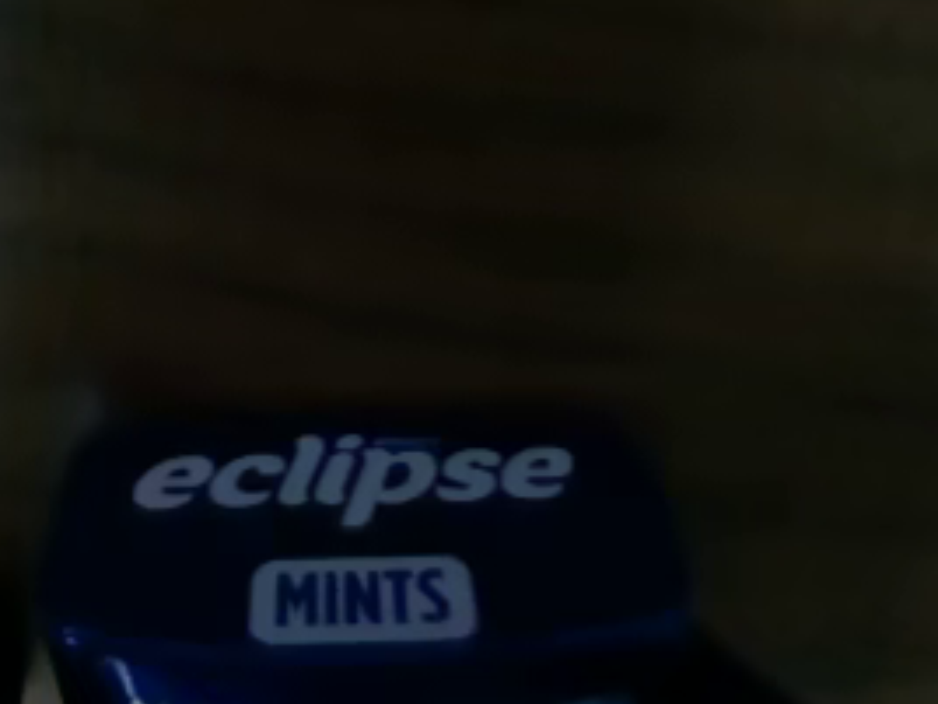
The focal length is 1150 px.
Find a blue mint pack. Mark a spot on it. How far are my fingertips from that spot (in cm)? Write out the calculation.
Where the fingertips would meet: at (326, 594), depth ≈ 9.9 cm
Blue mint pack: at (365, 597), depth ≈ 6.9 cm
Ahead = object depth - fingertip depth = 6.9 - 9.9 = -3.0 cm
Right of the fingertips ≈ 0.2 cm
Down from the fingertips ≈ -0.9 cm
Total distance = √(ahead² + right² + down²) = √((-3.0)² + 0.2² + (-0.9)²) = 3.1 cm
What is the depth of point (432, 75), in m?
0.071
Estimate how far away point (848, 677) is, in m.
0.097
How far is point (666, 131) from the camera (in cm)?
7.3
